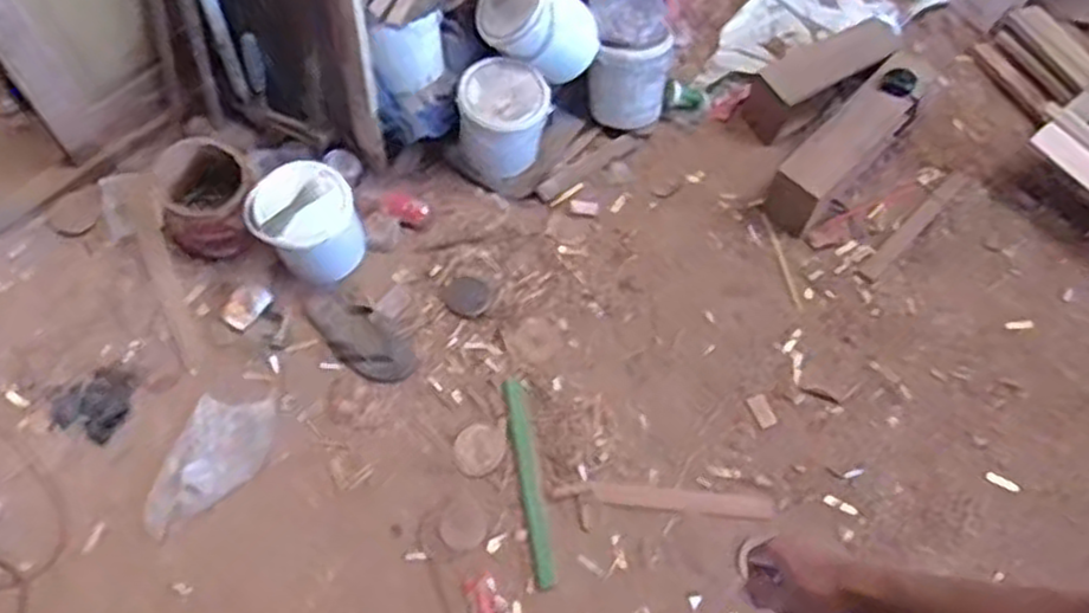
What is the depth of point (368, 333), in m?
1.725
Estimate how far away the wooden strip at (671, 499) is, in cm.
158.9
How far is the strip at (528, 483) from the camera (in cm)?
159.2
